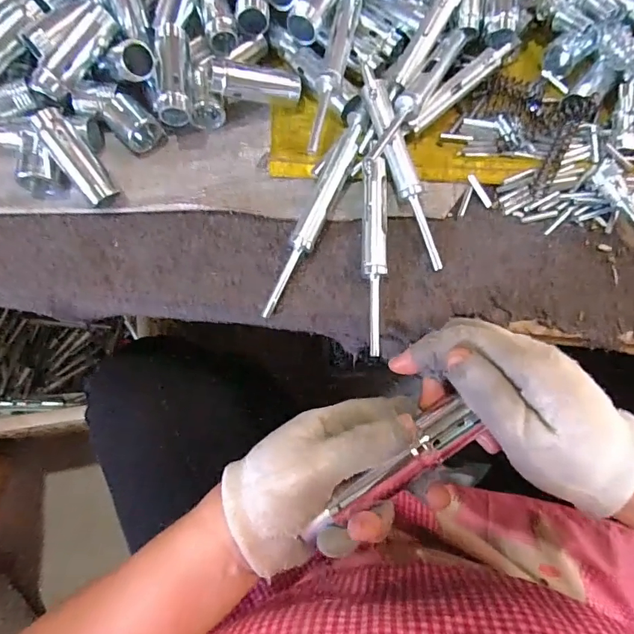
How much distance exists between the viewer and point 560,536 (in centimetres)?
40.6

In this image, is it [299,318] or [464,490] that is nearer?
[299,318]

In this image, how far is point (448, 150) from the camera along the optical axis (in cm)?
35.1

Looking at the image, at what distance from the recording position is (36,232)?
34.0 cm

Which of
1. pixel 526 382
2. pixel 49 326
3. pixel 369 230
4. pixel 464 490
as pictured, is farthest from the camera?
pixel 49 326

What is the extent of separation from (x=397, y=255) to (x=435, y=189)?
0.201 feet

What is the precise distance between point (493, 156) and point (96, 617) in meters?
0.401

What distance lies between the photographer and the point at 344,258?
1.088 feet

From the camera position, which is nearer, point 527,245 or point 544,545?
point 527,245

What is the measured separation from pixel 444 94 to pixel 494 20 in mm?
70

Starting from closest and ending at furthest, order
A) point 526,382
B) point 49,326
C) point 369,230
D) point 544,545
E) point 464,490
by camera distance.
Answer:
point 526,382 < point 369,230 < point 544,545 < point 464,490 < point 49,326

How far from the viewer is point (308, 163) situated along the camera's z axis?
35.0 cm

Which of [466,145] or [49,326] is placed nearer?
[466,145]

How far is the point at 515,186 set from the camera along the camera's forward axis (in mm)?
345

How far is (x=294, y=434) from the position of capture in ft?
0.823

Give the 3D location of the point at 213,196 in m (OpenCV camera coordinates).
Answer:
(-0.079, -0.092, 0.345)

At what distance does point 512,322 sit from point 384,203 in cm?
12.5

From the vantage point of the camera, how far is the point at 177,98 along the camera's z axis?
0.323m

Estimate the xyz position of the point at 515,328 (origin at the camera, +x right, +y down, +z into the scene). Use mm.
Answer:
(141, 8, 319)

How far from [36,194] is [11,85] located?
85 mm

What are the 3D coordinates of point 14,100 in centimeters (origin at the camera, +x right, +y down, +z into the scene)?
(-23.3, -16.6, 34.6)

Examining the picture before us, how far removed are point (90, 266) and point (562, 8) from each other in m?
0.413

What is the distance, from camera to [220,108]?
1.144ft
